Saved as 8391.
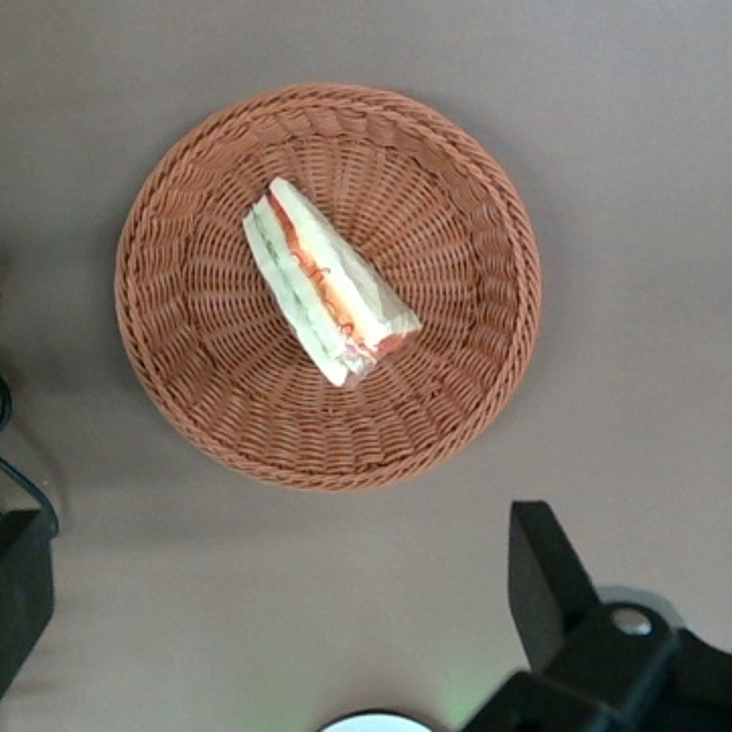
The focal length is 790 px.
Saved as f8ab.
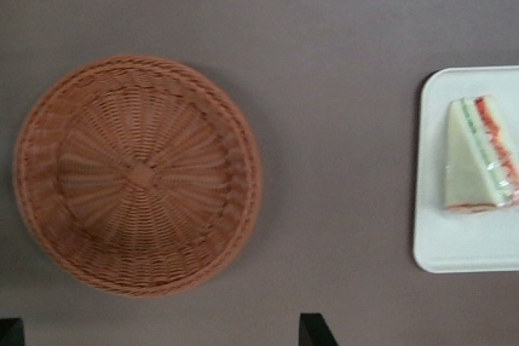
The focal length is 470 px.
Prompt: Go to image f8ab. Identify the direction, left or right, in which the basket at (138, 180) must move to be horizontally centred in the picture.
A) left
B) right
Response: B) right

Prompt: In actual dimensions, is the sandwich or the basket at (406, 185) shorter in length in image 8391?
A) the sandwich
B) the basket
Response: A) the sandwich

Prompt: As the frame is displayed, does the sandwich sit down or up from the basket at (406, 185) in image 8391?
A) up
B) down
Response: B) down

